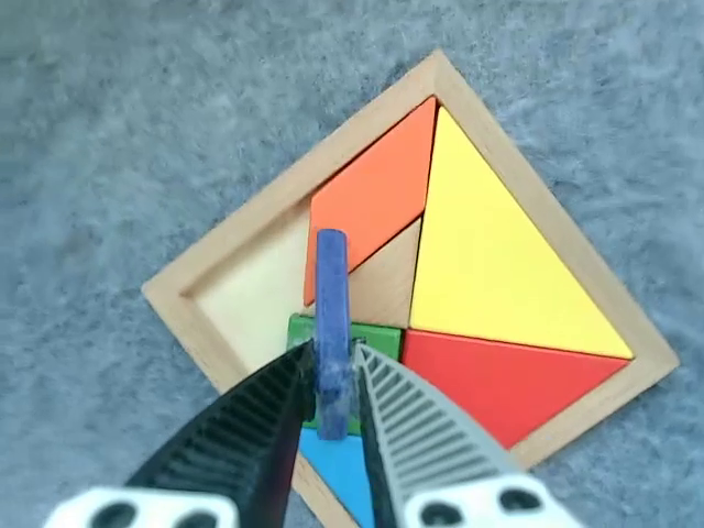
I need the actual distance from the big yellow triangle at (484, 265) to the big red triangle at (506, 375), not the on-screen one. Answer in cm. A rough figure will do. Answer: approximately 4 centimeters
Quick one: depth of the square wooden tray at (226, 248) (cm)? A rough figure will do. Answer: approximately 16 centimeters
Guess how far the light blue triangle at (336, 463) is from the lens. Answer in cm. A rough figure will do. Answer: approximately 16 centimeters
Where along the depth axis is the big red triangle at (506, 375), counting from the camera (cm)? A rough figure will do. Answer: approximately 15 centimeters
